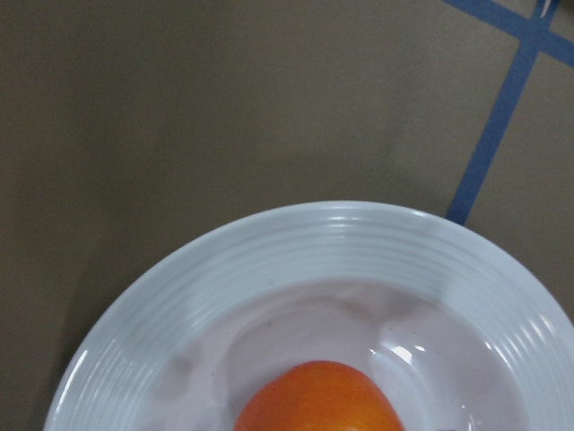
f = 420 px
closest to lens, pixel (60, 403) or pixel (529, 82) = pixel (60, 403)
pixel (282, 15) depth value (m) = 0.178
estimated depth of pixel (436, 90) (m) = 0.186
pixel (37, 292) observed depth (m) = 0.176
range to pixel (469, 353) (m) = 0.166
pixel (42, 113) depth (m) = 0.172
